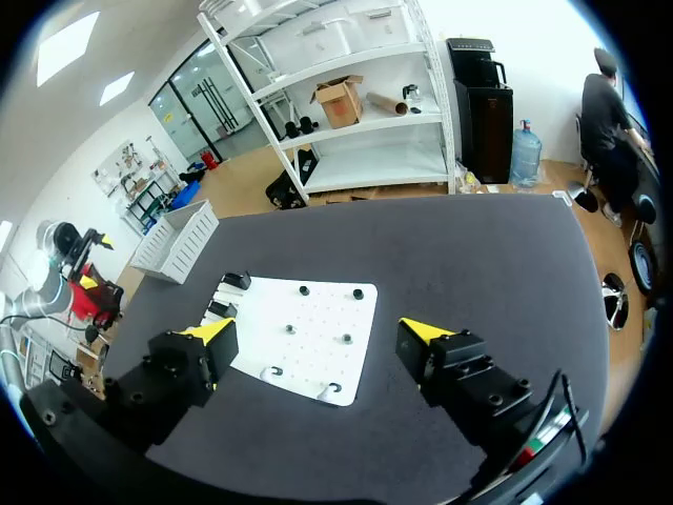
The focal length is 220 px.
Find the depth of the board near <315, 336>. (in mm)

approx. 269 mm

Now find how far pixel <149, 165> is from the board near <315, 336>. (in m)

approx. 4.901 m

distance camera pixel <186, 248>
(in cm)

approx. 48.8 cm

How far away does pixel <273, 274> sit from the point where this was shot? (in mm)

approx. 377 mm

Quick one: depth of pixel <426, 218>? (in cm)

approx. 33.0 cm

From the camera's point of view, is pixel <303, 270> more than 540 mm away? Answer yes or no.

no

